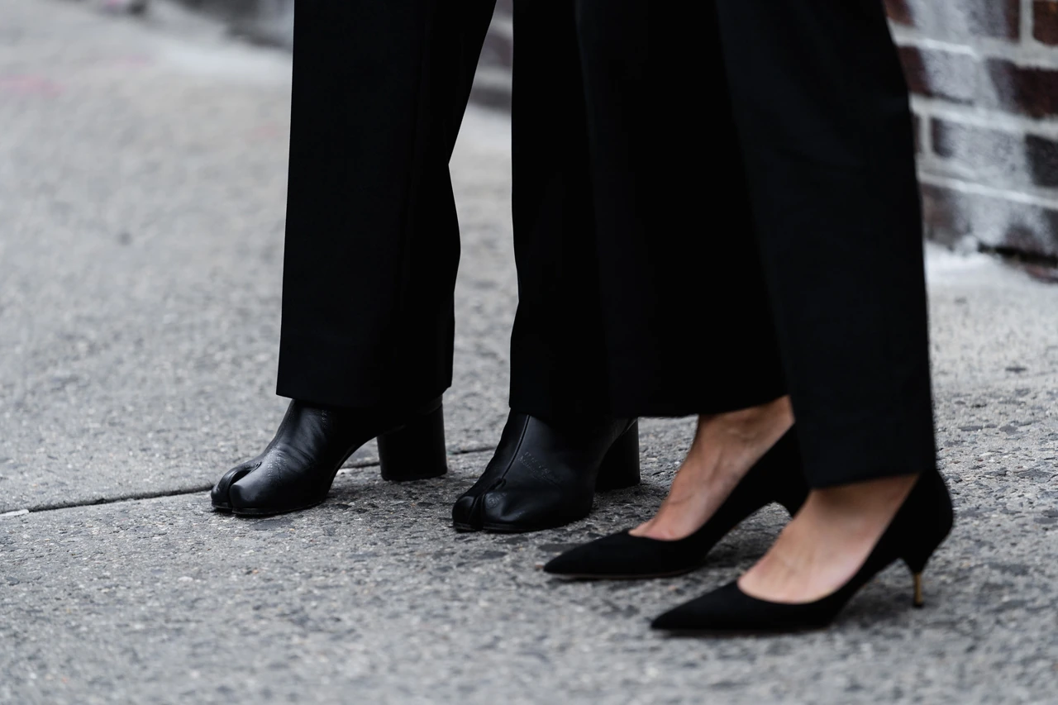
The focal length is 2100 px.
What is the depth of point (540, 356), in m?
1.678
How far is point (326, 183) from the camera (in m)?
1.734
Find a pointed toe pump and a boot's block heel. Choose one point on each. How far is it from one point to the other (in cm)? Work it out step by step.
Pointed toe pump: at (820, 613), depth ≈ 141.1 cm
Boot's block heel: at (415, 449), depth ≈ 185.3 cm
Gap in the image plane ≈ 31.0 cm
Depth gap = 185.3 - 141.1 = 44.2 cm
Distance = sqrt(gap in the image plane^2 + depth gap^2) = sqrt(31.0^2 + 44.2^2) = 54.0 cm
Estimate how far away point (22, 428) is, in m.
2.099
